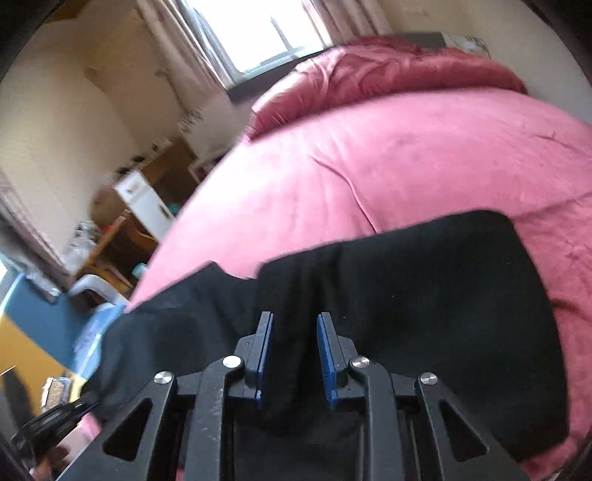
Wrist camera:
> How far back from the lens is pixel (x=244, y=377)?
1. 13cm
2. 2cm
3. 7cm
4. 4cm
3.
> How far does the camera sit from pixel (x=342, y=110)?
1. 40cm
2. 77cm
3. 20cm
4. 10cm
2.
> Say which is nearer to the lens: pixel (x=395, y=103) or pixel (x=114, y=236).
1. pixel (x=114, y=236)
2. pixel (x=395, y=103)
2.
> How far does the camera sit from pixel (x=354, y=109)?
1. 127cm
2. 222cm
3. 389cm
4. 73cm
4.
> Checking: how far is pixel (x=256, y=379) from my camera right now?
1. 7cm
2. 3cm
3. 4cm
1.
> Is the camera more than 14cm away from pixel (x=415, y=155)?
1. Yes
2. No
1.
